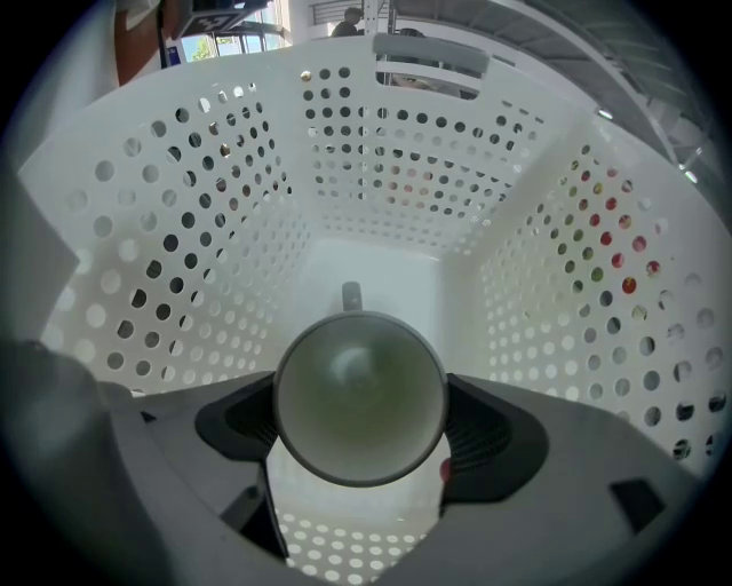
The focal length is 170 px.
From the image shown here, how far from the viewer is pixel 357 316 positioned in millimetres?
81

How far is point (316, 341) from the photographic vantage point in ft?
0.258

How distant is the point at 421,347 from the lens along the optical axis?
77 mm

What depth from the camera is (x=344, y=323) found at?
3.17 inches

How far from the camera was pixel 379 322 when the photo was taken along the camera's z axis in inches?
3.17

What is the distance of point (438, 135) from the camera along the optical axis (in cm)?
11.9

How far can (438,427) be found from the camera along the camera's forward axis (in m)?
0.062

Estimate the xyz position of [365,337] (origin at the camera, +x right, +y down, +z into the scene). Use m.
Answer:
(0.001, 0.023, 0.081)

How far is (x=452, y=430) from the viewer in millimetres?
63

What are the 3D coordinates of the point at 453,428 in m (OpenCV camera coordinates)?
(0.042, 0.065, 0.063)

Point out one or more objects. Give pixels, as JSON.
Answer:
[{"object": "white perforated basket", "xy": [376, 150]}, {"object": "grey cup", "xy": [359, 398]}]
